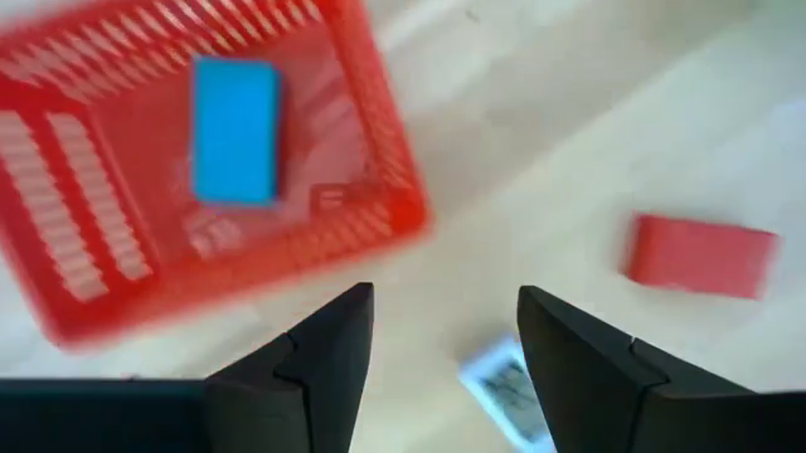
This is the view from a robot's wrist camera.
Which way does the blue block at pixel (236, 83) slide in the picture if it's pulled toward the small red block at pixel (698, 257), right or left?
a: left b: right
b
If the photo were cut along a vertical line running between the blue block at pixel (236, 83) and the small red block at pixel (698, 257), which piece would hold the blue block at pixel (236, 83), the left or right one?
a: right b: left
b
